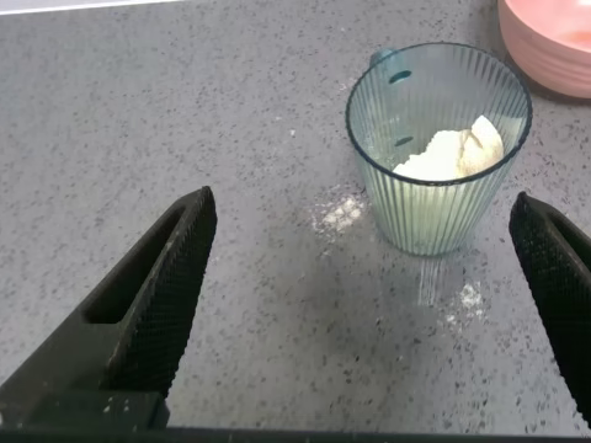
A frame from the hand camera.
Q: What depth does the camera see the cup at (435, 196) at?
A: 17.3 cm
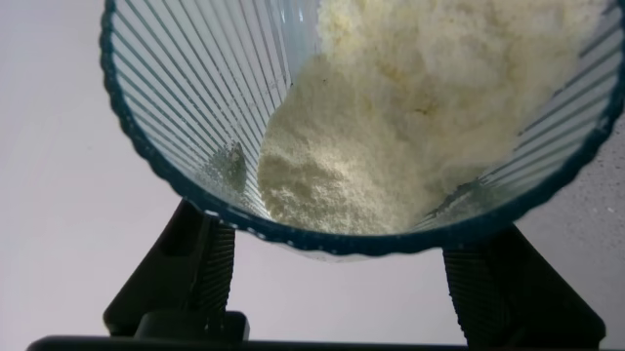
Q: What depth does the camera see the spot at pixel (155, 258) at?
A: 7.7 cm
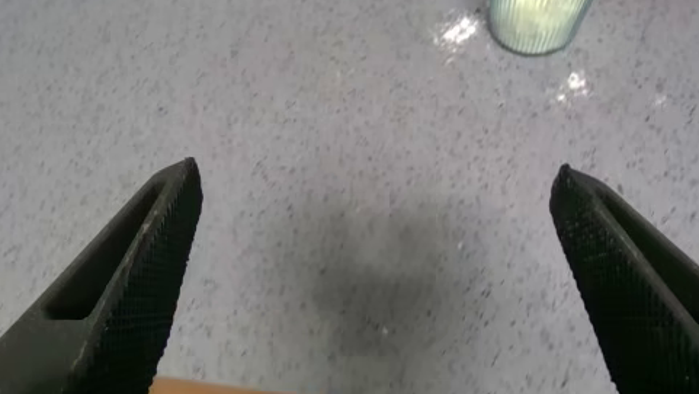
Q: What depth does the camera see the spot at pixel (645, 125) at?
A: 34.2 cm
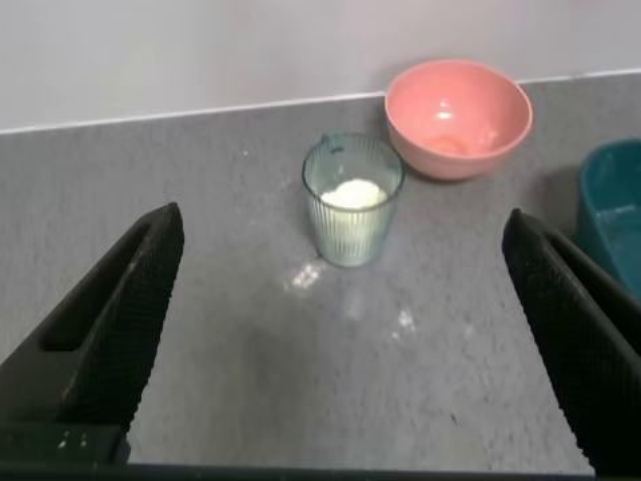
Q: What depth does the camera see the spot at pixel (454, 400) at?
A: 36.2 cm
